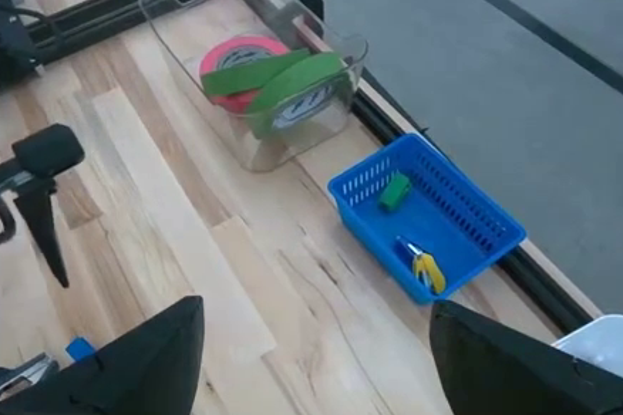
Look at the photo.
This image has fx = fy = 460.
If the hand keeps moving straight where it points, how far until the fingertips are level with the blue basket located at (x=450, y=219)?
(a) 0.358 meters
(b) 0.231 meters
a
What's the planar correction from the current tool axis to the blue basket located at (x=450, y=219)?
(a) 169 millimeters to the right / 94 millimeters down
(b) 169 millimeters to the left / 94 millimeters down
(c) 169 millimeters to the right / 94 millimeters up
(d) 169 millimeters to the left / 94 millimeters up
a
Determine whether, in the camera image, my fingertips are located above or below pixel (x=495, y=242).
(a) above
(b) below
b
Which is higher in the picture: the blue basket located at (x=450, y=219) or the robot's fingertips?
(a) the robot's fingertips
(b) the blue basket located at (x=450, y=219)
b
